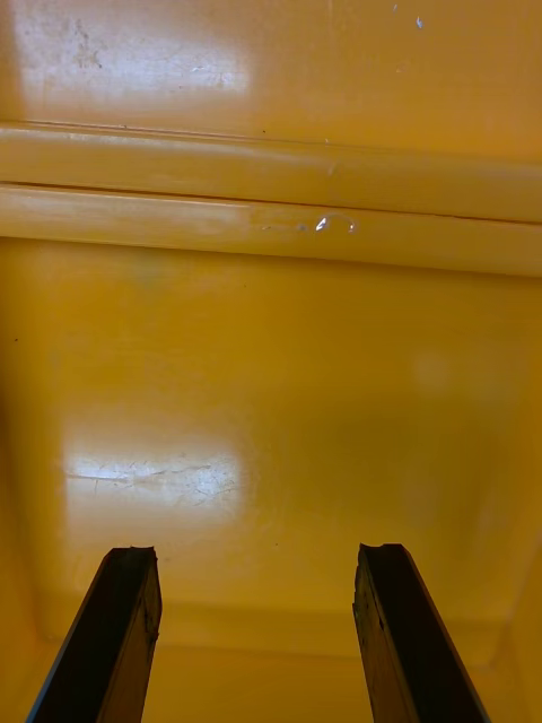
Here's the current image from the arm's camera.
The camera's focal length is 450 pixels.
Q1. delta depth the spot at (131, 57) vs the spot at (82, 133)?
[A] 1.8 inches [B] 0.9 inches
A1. [A] 1.8 inches

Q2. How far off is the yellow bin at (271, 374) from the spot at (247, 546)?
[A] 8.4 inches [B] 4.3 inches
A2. [B] 4.3 inches

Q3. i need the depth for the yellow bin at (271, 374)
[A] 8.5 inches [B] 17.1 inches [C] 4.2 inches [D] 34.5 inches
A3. [A] 8.5 inches

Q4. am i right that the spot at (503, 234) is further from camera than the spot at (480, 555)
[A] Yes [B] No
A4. [B] No

